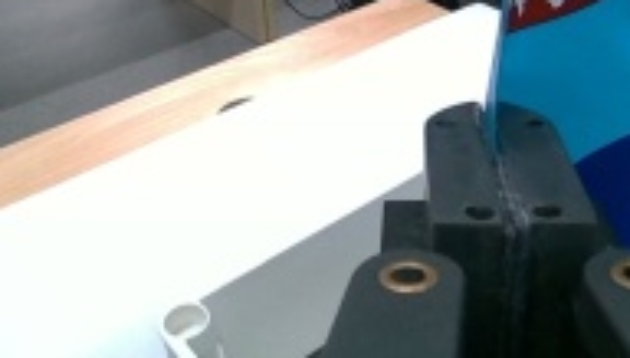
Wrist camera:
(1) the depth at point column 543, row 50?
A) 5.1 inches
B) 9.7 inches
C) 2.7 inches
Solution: A
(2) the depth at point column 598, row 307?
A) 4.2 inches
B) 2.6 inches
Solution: B
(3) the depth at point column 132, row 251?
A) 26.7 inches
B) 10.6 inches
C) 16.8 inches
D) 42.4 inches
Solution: C
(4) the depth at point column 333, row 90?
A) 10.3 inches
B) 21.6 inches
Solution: B
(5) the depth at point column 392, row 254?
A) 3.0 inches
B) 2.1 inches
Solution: A
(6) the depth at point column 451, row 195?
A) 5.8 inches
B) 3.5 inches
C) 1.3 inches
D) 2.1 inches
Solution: B
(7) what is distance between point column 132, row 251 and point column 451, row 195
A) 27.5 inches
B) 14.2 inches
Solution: B
